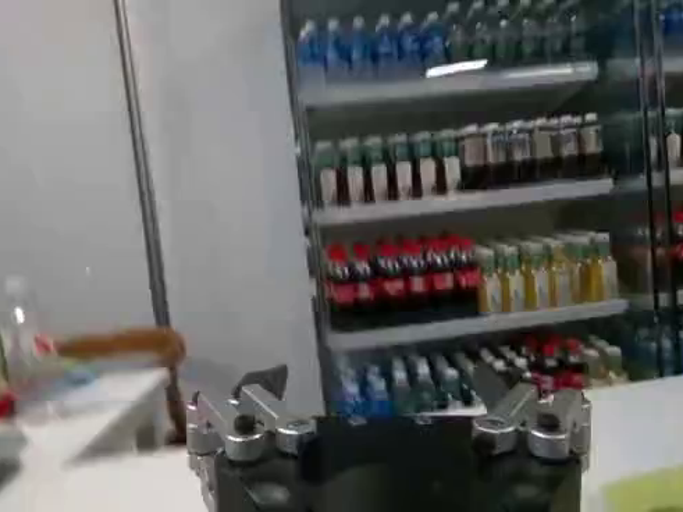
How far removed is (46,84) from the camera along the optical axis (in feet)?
5.947

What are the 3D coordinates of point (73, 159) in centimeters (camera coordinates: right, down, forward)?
(-105.3, -38.0, 182.8)

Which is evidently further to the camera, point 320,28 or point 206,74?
point 206,74

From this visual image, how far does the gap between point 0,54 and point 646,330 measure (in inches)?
96.78

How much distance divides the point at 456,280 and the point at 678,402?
80.1 centimetres

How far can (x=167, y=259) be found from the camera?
6.062 ft

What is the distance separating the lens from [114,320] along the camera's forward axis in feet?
6.088

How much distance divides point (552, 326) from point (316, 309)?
80.2cm

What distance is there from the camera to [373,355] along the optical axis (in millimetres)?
1509

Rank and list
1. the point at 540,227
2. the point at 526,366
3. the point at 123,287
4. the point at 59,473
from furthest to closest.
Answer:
the point at 123,287 > the point at 540,227 > the point at 526,366 > the point at 59,473

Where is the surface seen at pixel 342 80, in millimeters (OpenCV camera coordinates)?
(5, -514, 1347)

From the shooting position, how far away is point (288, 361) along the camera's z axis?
1.863m

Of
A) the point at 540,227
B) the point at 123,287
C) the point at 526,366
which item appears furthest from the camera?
the point at 123,287

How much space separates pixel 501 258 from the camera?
133.7 cm

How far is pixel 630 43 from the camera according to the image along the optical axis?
1208 mm

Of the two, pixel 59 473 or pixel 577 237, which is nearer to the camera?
pixel 59 473

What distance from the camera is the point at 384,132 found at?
1.629m

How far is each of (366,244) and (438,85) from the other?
536 millimetres

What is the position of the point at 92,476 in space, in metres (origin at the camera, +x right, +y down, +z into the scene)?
(-0.285, 0.253, 0.528)

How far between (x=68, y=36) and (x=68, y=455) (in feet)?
5.860

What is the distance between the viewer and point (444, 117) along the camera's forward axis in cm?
161.1

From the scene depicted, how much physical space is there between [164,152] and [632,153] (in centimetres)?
161.6
